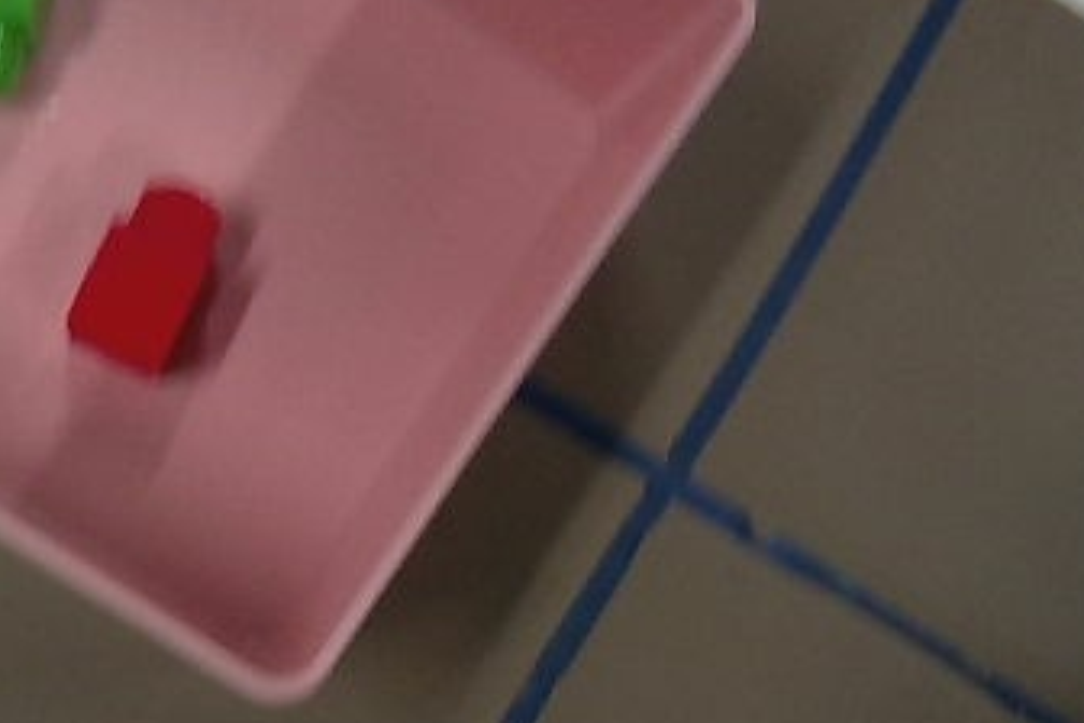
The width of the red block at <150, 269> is 3.3 centimeters.
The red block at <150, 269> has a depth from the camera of 44.7 centimeters.
